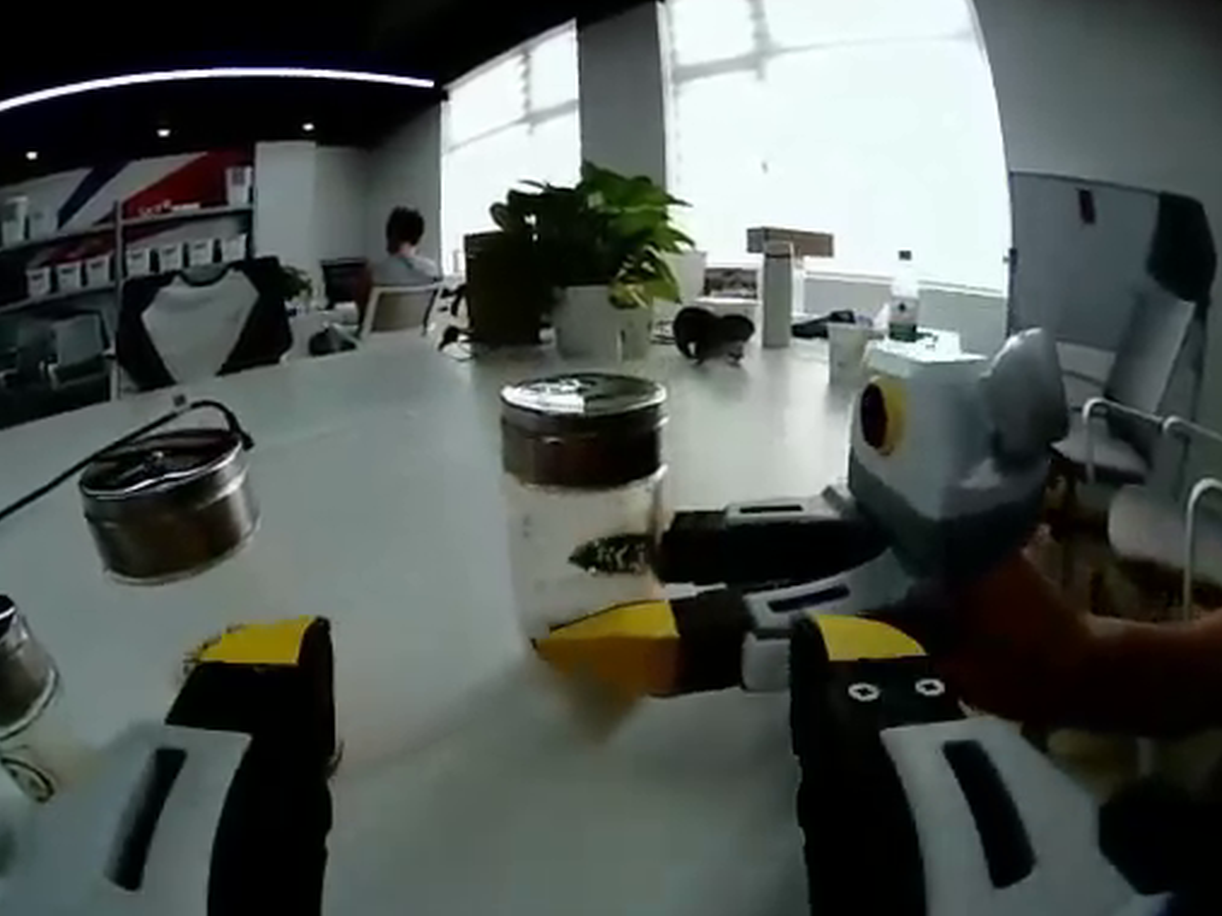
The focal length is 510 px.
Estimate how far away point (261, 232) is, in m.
4.05
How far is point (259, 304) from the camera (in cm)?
99.9
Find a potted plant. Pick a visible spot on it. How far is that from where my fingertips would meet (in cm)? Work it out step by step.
Where the fingertips would meet: at (557, 594), depth ≈ 12.4 cm
Potted plant: at (601, 232), depth ≈ 86.5 cm
Forward = object depth − fingertip depth = 86.5 − 12.4 = 74.1 cm
Right of the fingertips ≈ 6.2 cm
Down from the fingertips ≈ -34.5 cm
Distance = √(forward² + right² + down²) = √(74.1² + 6.2² + (-34.5)²) = 82.0 cm
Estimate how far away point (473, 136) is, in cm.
363.4
